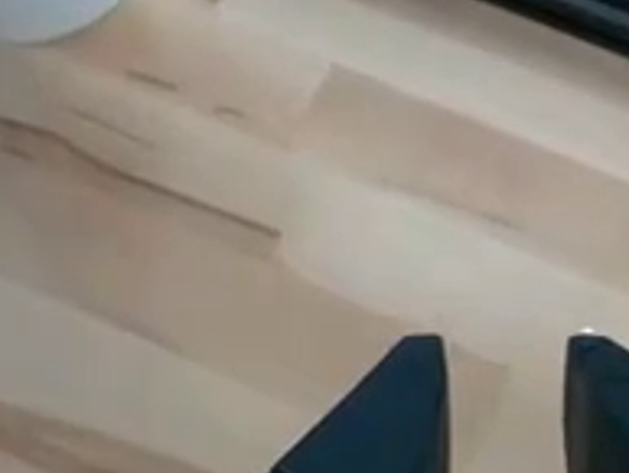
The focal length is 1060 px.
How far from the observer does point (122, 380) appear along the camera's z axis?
38.5 centimetres

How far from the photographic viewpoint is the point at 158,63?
433 millimetres

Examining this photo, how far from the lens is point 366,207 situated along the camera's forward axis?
405 millimetres

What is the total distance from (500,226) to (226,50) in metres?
0.13

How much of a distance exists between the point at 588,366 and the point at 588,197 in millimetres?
314

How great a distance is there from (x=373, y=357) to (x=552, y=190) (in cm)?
9.5

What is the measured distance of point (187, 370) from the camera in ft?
1.26

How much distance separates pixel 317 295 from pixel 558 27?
150 mm

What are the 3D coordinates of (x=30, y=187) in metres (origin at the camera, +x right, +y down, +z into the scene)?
(-0.106, -0.019, 0.415)

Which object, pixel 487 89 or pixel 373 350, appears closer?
pixel 373 350

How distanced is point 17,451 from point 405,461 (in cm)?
32.3

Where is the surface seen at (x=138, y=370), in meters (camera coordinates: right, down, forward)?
(-0.061, 0.047, 0.386)

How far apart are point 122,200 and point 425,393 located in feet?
1.09

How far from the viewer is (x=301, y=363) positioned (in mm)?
384

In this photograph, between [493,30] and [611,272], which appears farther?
[493,30]

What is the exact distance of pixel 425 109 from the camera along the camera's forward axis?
41.9 centimetres

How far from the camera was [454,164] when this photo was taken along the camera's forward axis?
0.41 metres

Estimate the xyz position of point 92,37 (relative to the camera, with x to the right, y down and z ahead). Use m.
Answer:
(-0.088, -0.080, 0.439)

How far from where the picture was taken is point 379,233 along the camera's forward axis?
1.316 feet

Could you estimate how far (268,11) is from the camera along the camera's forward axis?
0.44 meters
